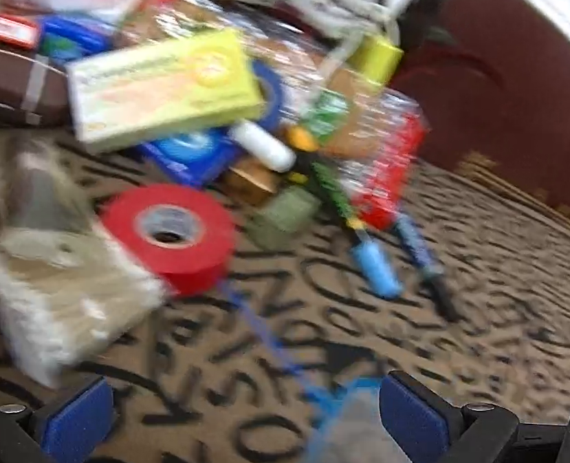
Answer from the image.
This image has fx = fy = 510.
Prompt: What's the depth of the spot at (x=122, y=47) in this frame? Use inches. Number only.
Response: 14.1

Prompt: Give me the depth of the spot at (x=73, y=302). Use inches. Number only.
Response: 8.4

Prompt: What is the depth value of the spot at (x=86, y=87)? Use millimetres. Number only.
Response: 326

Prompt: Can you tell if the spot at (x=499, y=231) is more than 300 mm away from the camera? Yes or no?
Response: Yes

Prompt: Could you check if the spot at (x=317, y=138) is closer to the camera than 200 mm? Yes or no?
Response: No

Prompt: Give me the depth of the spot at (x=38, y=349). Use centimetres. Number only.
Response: 19.0

